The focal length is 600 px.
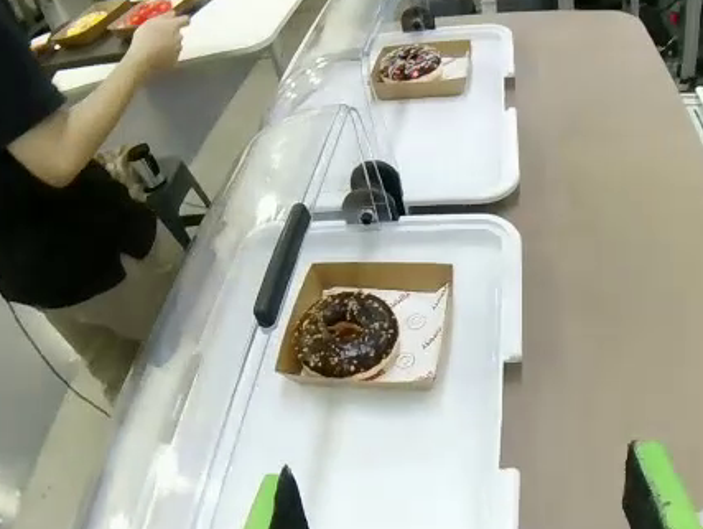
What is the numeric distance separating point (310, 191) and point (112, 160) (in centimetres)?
149.3

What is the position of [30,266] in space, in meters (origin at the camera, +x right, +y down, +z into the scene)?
(-0.430, -0.002, 0.722)

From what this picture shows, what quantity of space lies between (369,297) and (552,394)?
0.610 feet

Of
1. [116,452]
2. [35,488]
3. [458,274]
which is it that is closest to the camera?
[116,452]

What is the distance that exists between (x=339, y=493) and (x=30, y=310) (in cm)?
213.2

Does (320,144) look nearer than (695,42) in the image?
Yes

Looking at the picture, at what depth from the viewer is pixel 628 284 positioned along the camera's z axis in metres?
0.531

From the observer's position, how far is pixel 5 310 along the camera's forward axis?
2190 millimetres

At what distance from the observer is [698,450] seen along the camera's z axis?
401 millimetres

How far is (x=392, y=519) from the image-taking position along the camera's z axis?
41.6cm

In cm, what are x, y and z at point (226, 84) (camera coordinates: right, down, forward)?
(-68.8, -97.2, 311.0)

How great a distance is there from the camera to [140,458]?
12.52 inches

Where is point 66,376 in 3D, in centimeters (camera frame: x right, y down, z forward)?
(-97.2, 36.4, 185.0)

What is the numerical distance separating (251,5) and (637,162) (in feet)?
3.396

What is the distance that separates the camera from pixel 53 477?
158.1 centimetres

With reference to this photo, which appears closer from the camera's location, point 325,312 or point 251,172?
point 251,172

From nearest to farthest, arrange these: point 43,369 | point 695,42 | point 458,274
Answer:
point 458,274
point 43,369
point 695,42

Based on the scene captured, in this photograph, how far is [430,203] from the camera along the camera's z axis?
638mm

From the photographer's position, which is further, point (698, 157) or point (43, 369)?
point (43, 369)

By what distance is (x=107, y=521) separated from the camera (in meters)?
0.298

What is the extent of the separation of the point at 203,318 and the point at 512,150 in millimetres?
440

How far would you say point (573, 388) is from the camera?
18.50 inches

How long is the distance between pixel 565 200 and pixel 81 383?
1694mm
